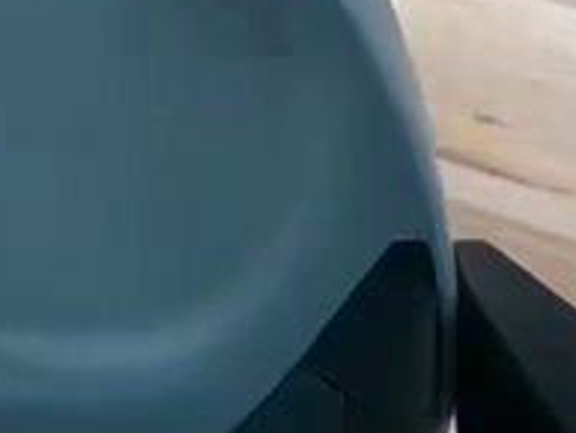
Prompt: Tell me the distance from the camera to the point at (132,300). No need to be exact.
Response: Its depth is about 15 centimeters.

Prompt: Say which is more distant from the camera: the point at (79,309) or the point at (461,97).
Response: The farther one is the point at (461,97).

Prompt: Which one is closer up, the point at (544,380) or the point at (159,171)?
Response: That's the point at (544,380).

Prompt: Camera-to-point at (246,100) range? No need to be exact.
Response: About 13 centimeters.

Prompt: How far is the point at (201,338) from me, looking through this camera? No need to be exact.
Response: 14 centimeters, roughly.

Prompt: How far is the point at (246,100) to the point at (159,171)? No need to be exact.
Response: I'd say 2 centimeters.

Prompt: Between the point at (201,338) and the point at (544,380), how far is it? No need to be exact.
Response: About 8 centimeters apart.

